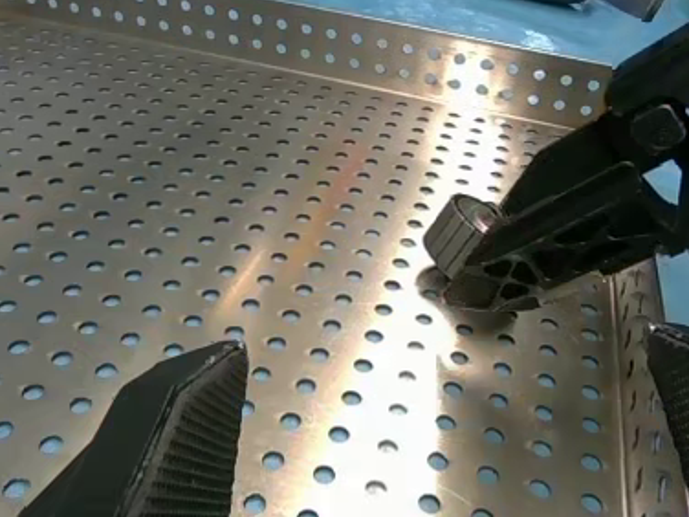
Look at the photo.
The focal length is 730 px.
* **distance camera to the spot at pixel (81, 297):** 244mm
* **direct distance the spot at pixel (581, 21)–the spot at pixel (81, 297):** 460mm
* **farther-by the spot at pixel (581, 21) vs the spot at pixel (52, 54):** 153mm
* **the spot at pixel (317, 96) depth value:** 396mm
